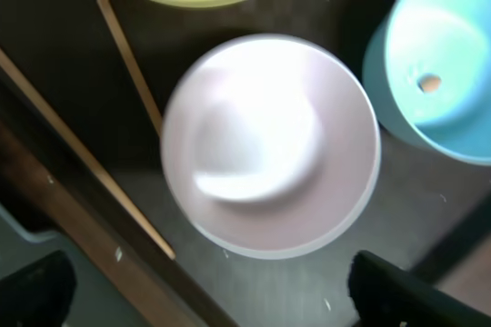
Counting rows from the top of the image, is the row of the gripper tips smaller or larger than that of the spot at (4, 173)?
The row number is larger for the gripper tips.
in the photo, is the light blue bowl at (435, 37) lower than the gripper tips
No.
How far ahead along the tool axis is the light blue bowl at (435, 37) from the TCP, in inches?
It's 5.9 in.
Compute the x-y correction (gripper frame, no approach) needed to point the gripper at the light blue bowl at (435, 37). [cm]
You'd move 15.8 cm to the right and 6.2 cm up.
